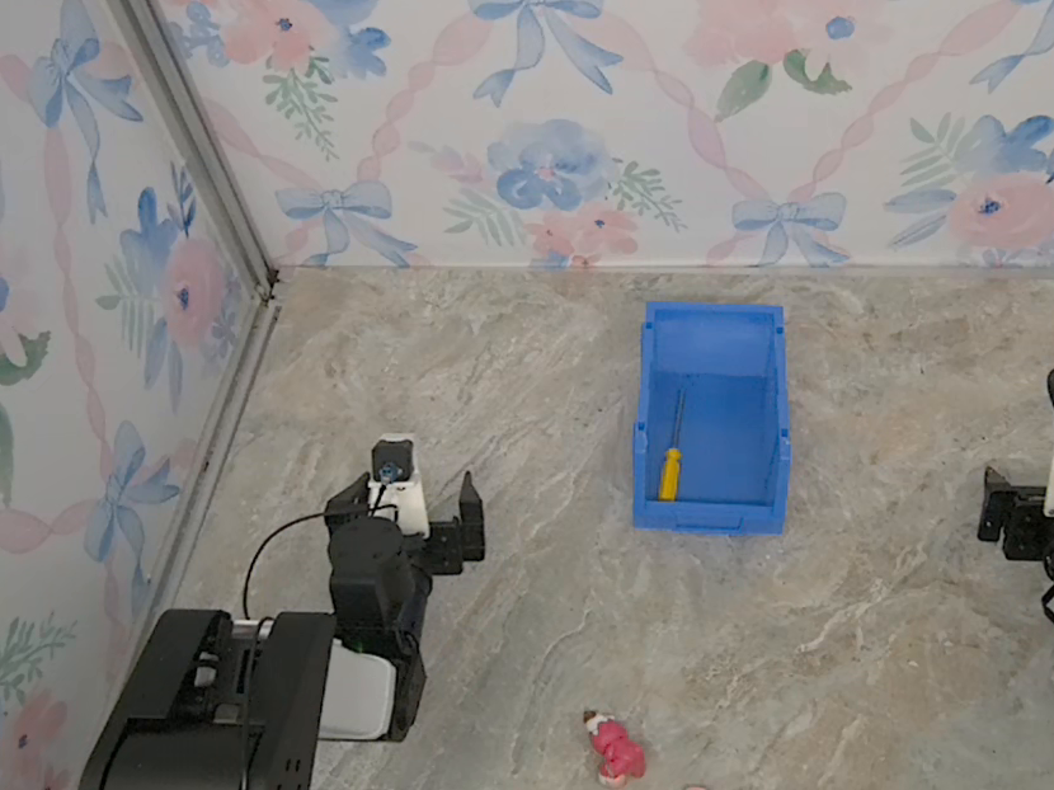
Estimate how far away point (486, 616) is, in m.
0.937
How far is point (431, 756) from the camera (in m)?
0.852
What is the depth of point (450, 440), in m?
1.070
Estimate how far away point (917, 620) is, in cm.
93.5
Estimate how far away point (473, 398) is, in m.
1.103
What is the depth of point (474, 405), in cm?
109.7
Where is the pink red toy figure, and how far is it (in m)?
(620, 758), 0.819 m
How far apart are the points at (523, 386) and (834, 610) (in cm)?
43.7
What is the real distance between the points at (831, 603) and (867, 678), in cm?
8.0
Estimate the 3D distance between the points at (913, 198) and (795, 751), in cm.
67.2
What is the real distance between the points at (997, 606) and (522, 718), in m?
0.474
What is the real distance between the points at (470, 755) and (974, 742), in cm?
45.7
